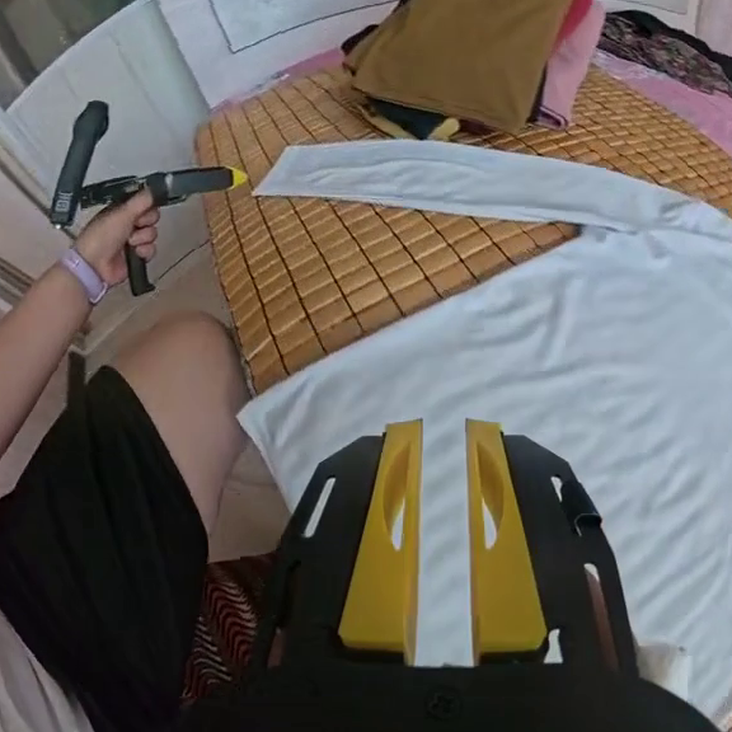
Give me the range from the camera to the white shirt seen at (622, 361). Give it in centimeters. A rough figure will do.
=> 26 centimeters
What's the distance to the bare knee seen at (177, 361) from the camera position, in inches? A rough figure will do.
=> 14 inches
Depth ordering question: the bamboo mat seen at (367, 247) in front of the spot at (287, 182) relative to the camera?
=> Yes
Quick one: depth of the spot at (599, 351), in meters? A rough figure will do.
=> 0.27 meters
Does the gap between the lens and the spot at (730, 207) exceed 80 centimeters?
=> No
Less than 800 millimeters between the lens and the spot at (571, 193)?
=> Yes
